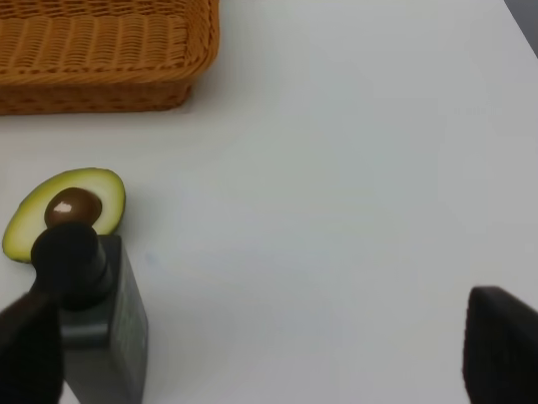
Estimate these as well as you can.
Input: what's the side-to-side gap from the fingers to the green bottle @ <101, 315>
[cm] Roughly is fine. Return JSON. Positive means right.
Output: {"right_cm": -8}
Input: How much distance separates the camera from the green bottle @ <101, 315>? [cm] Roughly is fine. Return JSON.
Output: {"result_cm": 30}
